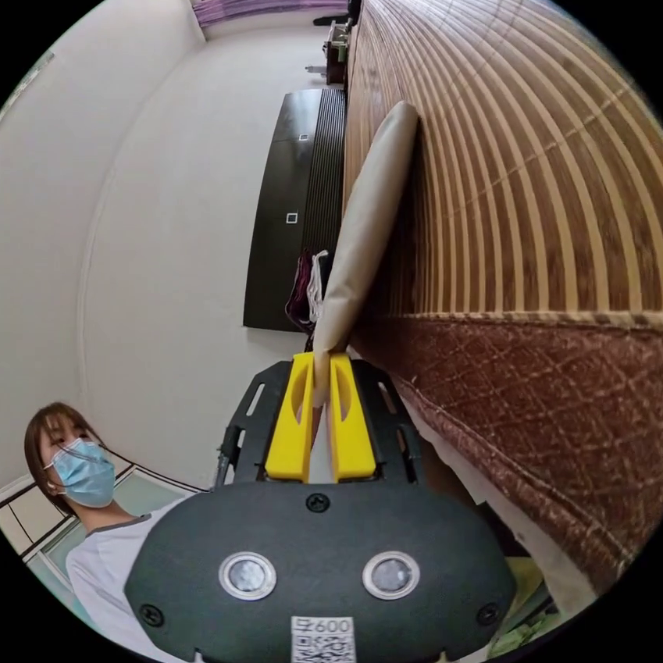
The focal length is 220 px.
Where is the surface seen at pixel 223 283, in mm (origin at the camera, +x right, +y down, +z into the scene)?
(-916, -407, 1710)

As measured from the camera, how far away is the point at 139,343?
1713 mm

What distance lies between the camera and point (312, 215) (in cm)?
160.8

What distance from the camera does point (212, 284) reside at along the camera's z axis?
67.19 inches

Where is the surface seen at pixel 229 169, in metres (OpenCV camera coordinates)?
(-0.924, -1.508, 1.580)

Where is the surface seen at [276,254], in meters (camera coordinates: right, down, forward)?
(-0.439, -0.612, 1.660)

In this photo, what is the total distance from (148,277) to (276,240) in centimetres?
136.3

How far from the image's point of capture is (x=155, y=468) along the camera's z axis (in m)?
1.88

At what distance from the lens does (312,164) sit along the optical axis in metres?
1.55

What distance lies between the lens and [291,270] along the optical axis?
1655 mm

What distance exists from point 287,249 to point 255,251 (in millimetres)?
275

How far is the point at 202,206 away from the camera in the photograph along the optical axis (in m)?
1.62

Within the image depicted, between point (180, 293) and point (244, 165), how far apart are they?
1.32 metres

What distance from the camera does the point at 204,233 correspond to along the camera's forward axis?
1.65 metres

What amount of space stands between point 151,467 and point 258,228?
121.56 inches

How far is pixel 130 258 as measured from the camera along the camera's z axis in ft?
5.29

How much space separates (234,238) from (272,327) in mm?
844

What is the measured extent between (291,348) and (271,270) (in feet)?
2.17
